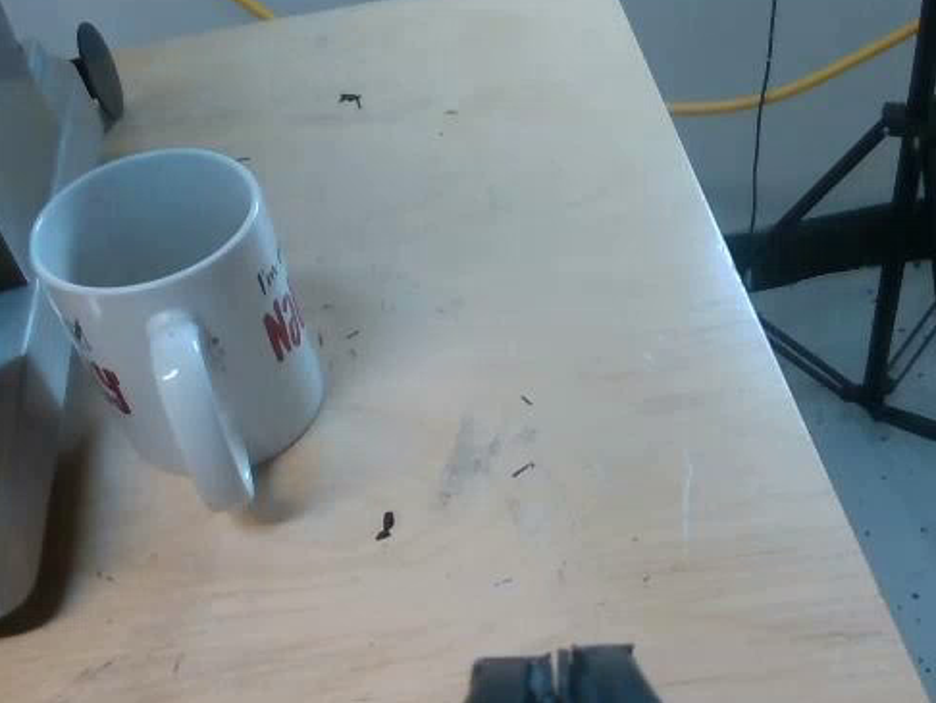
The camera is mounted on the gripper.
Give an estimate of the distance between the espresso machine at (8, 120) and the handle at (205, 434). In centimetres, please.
about 19.1 cm
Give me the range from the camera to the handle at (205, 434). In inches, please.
about 15.3 in
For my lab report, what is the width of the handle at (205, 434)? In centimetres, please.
about 1.7 cm
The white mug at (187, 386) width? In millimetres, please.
about 76 mm
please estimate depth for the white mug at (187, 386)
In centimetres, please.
about 38.1 cm
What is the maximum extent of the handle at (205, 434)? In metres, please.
about 0.070 m
